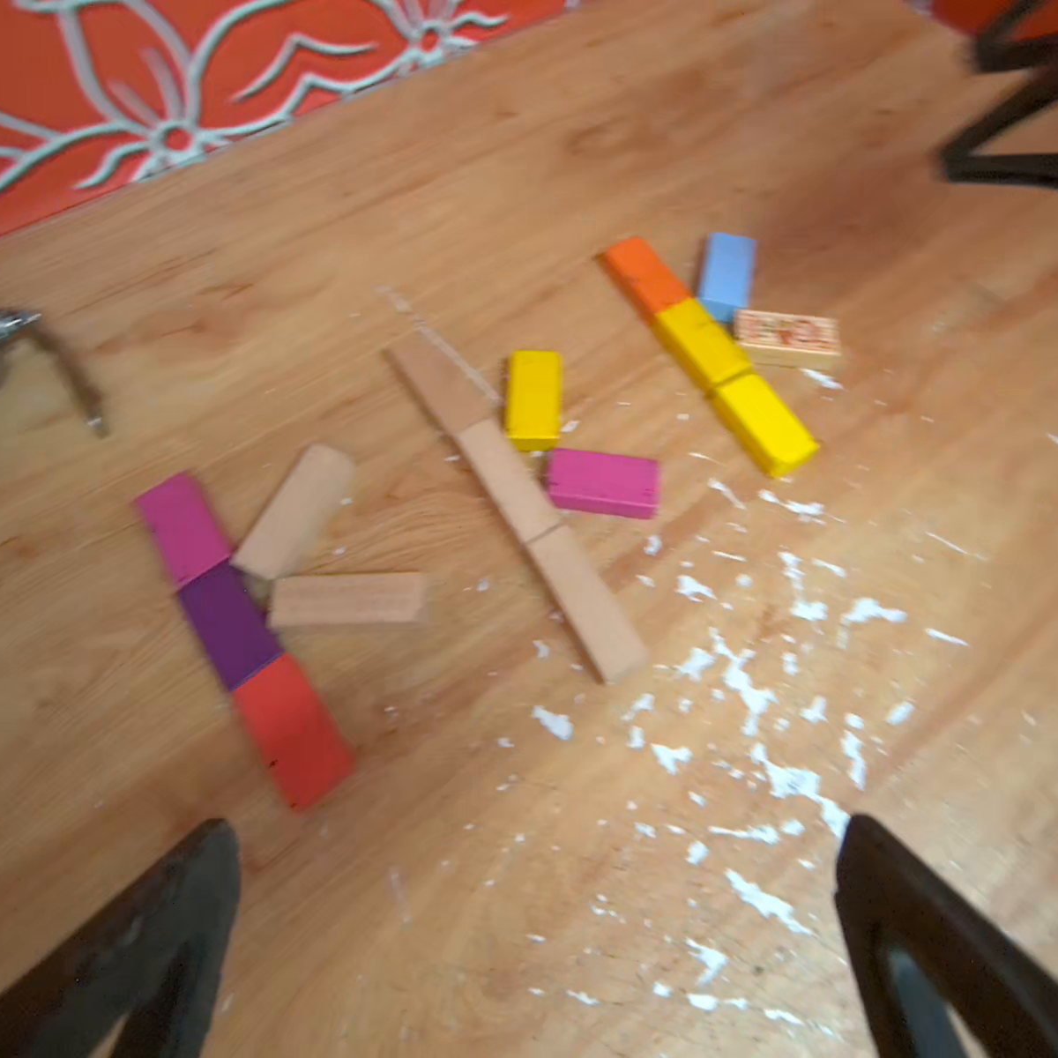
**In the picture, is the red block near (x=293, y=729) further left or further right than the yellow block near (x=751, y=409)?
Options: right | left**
left

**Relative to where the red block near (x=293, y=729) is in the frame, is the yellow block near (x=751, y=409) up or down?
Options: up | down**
up

